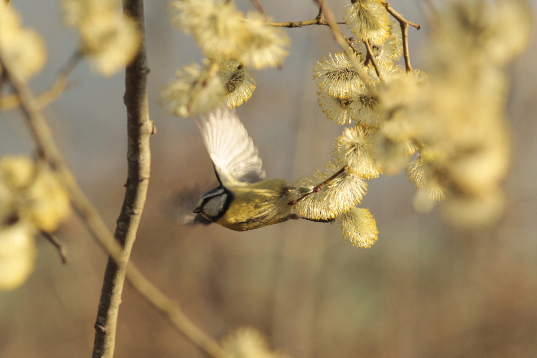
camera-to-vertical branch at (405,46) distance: 364 mm
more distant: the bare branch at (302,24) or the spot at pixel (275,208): the spot at pixel (275,208)
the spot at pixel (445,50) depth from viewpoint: 232 mm
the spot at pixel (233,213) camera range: 553 mm
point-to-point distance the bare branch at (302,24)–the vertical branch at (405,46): 84 mm
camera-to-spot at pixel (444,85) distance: 226 mm
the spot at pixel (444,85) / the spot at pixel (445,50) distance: 20 mm
